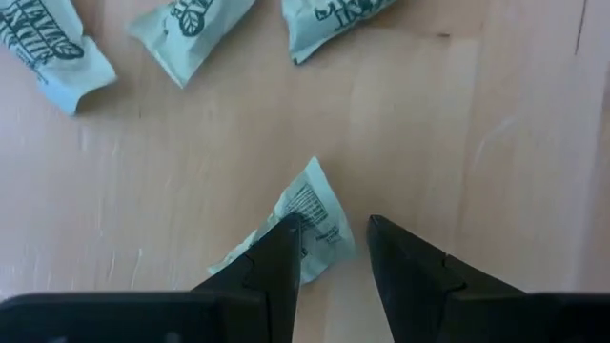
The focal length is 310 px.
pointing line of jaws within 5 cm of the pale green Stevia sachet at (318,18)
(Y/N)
N.
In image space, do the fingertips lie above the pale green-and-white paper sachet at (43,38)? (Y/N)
N.
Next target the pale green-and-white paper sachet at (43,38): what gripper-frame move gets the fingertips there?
9.4 cm left / 6.3 cm up / 0.9 cm forward.
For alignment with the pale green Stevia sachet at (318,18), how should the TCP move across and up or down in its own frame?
0.7 cm left / 6.8 cm up.
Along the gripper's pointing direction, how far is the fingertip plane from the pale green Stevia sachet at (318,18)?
0.9 cm.
